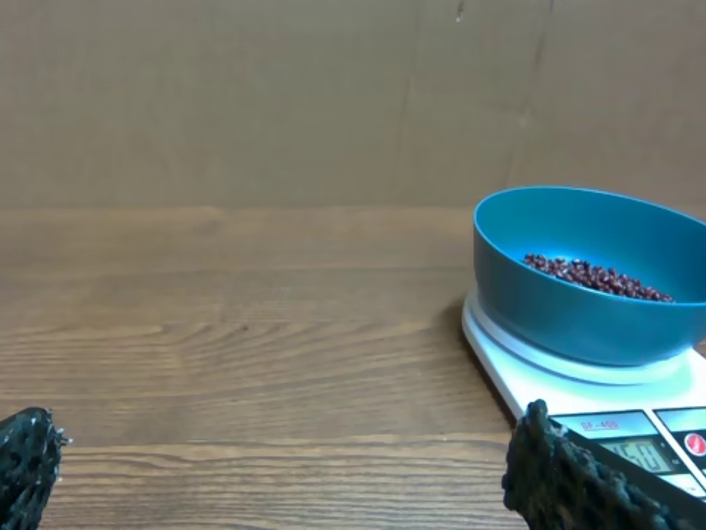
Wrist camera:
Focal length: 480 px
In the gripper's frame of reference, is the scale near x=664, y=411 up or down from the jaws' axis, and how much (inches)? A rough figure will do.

5 in down

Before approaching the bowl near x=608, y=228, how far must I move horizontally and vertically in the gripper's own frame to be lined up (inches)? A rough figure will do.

10 in to the right, 3 in down

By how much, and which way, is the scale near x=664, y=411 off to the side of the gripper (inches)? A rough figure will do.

9 in to the right

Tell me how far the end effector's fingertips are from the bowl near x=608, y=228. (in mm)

about 392 mm

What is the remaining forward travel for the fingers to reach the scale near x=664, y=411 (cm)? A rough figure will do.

about 15 cm

